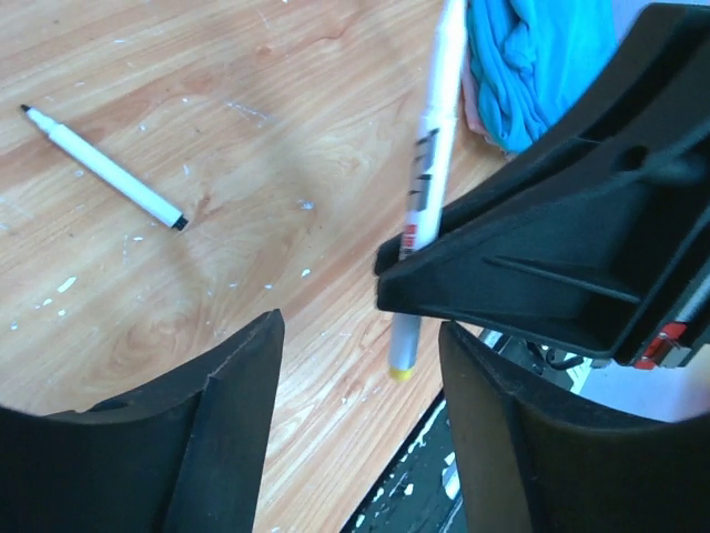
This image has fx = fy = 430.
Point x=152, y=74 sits 23 centimeters from the camera.
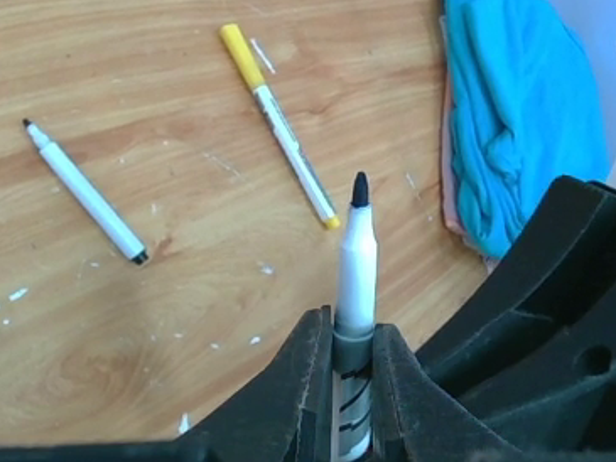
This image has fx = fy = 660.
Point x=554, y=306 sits 18 centimeters from the camera.
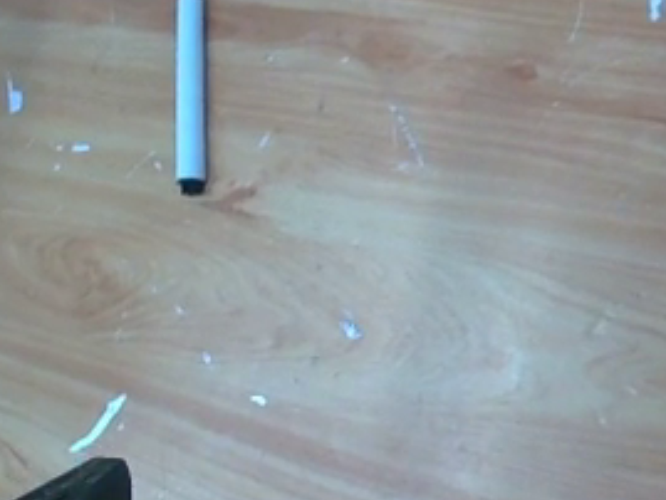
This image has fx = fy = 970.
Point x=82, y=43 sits 39 centimeters from the camera.
